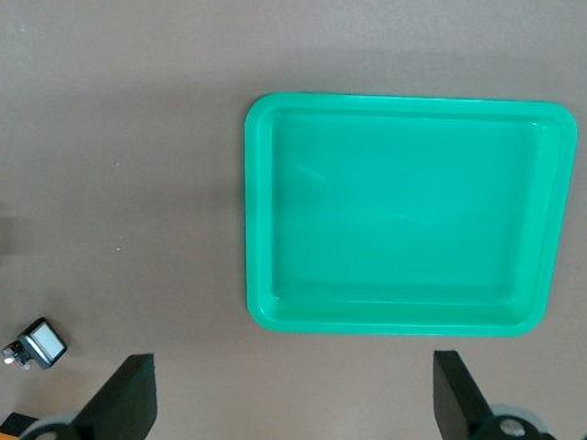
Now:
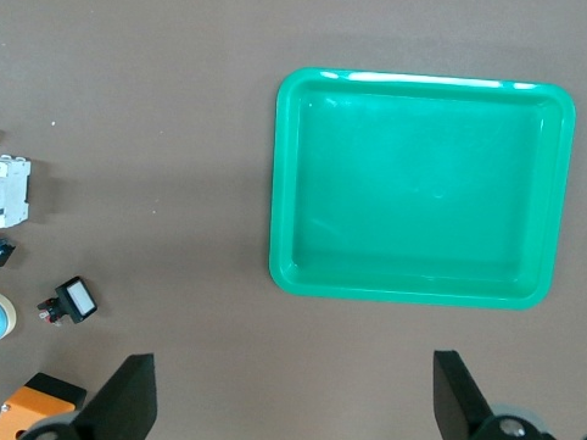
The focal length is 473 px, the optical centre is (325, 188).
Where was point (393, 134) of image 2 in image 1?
[377, 158]
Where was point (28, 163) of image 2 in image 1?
out of view
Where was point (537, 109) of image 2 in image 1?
[535, 127]
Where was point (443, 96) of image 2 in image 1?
[432, 115]
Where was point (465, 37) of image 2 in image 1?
[456, 47]
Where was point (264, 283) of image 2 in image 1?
[244, 316]
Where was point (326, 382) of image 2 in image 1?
[314, 407]
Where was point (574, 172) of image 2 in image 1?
[572, 191]
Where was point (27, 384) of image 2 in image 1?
[1, 428]
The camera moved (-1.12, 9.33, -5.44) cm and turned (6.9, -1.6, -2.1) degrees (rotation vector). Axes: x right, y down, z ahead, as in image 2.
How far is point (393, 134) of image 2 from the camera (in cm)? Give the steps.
Same point in image 1: (377, 158)
Lens distortion: small
With the camera's turn undone = (377, 158) rotated by (-6.9, 1.6, 2.1) degrees = (390, 217)
Parallax in y = 217 - 134 = 83 px
Pixels from centre = 217 - 188 = 29 px
Depth = (focal length * move down - pixels from centre * move ahead) / parallax = (473 * 9.33 - 29 * (-5.44)) / 83 = (4413.09 - (-157.76)) / 83 = 4570.85 / 83 = 55.1 cm
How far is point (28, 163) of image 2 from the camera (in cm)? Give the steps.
Same point in image 1: out of view, so can't triangulate
Depth ~ 56.5 cm
